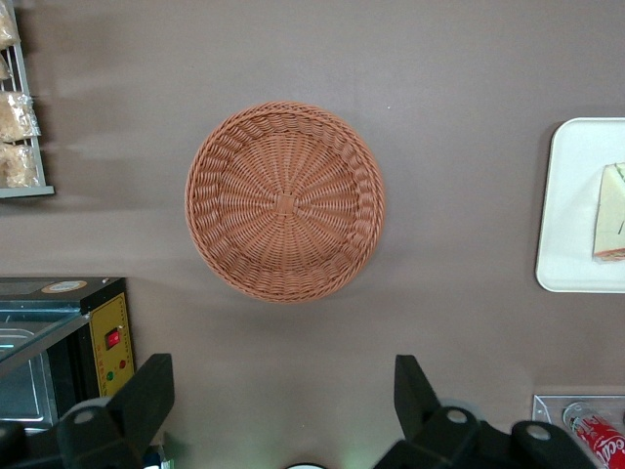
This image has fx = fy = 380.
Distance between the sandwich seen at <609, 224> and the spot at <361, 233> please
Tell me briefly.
About 383 mm.
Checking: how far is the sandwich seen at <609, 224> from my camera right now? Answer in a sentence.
It's about 577 mm away.
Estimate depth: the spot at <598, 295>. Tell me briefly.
603 mm from the camera.
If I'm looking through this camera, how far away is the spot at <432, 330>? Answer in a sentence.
The spot at <432, 330> sits about 630 mm away.
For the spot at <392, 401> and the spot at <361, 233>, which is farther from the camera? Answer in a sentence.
My answer is the spot at <392, 401>.
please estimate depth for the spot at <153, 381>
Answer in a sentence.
It's 131 mm away.
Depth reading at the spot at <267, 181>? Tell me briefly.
Looks like 586 mm.
